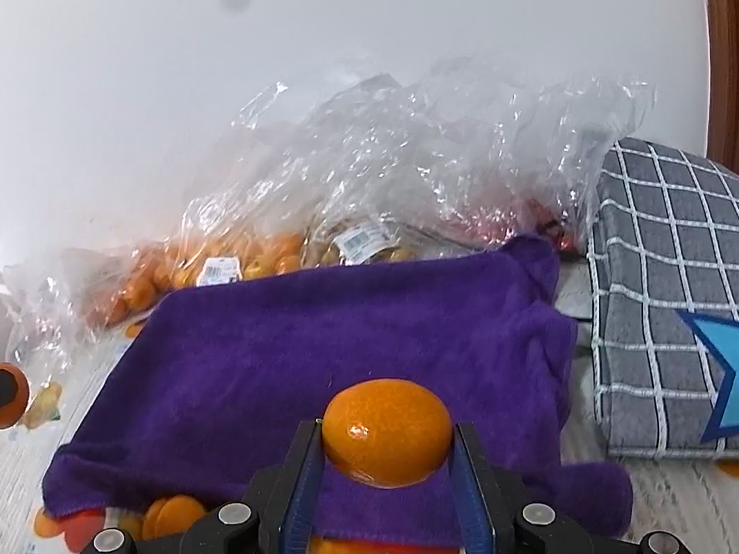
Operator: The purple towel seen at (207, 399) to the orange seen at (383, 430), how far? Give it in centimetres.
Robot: Best guess: 25.1 centimetres.
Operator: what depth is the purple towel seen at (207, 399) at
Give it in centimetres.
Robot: Its depth is about 31.1 centimetres.
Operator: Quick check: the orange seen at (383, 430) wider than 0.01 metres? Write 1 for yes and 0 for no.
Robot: 1
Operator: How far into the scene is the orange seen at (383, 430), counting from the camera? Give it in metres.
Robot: The depth is 0.105 metres.
